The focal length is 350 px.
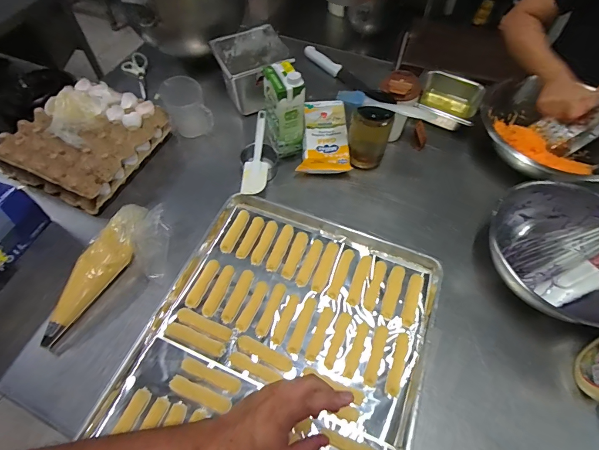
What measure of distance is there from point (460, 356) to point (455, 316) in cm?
7.4

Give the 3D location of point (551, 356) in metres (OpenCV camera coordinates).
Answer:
(0.437, 0.229, 0.624)

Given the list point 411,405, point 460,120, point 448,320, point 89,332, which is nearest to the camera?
point 411,405

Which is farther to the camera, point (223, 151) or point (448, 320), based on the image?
point (223, 151)

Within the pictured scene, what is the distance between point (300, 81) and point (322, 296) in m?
0.43

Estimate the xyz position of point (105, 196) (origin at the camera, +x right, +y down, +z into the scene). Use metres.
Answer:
(-0.419, -0.062, 0.728)

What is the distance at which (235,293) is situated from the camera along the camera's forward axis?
64.3 cm

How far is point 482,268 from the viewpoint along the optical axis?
715 mm

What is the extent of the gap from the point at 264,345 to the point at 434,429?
0.979ft

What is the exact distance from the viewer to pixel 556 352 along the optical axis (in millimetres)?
628

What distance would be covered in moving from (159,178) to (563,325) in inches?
34.48

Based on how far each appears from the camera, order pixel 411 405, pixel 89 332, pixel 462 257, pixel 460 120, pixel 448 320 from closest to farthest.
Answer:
pixel 411 405 < pixel 89 332 < pixel 448 320 < pixel 462 257 < pixel 460 120

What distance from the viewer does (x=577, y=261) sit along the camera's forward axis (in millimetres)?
656

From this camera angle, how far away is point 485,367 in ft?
1.99

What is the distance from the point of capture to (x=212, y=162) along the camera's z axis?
872 millimetres

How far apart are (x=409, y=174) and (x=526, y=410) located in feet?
1.71

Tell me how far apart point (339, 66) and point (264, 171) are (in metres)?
0.47

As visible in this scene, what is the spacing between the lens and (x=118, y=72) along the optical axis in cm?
99.0

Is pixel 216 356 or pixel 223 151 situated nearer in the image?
pixel 216 356

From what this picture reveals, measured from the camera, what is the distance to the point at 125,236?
0.67m

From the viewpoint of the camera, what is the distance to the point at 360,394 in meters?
0.56

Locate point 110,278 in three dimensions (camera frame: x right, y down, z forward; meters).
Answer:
(-0.355, 0.100, 0.634)

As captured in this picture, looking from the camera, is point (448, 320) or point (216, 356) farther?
point (448, 320)
